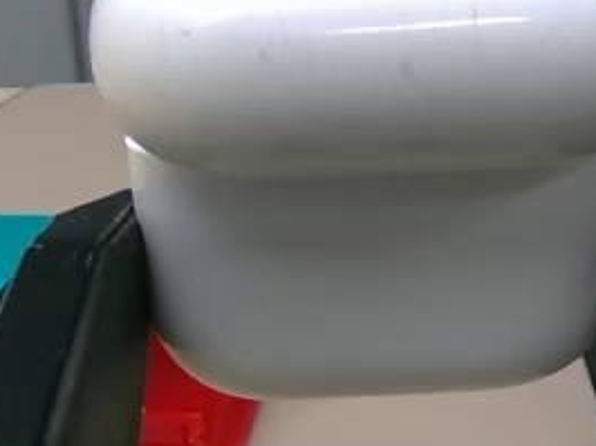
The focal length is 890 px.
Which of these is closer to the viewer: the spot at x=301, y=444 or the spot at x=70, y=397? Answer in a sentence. It's the spot at x=70, y=397.
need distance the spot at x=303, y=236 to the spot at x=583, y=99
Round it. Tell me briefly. Close to 3 centimetres.
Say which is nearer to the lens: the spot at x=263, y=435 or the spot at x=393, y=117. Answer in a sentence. The closer one is the spot at x=393, y=117.
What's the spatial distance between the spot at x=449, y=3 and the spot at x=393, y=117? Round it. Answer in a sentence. It's about 1 centimetre.
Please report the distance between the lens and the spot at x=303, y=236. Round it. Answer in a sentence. It's about 9 centimetres away.
